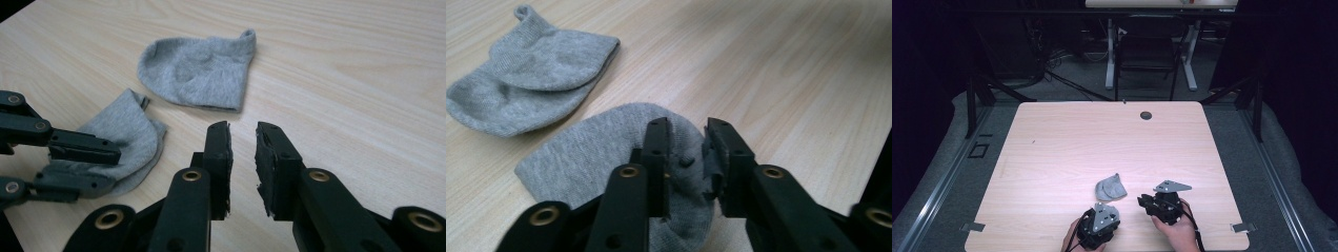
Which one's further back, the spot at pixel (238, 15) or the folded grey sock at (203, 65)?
The spot at pixel (238, 15).
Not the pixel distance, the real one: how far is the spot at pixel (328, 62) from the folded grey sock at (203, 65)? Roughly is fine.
About 10 centimetres.
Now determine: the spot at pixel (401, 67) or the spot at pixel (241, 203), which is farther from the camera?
The spot at pixel (401, 67).
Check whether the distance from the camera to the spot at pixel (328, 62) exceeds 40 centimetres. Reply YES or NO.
NO.
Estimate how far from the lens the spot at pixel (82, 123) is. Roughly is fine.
About 21 centimetres.
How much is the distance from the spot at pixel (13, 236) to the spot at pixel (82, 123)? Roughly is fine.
About 10 centimetres.
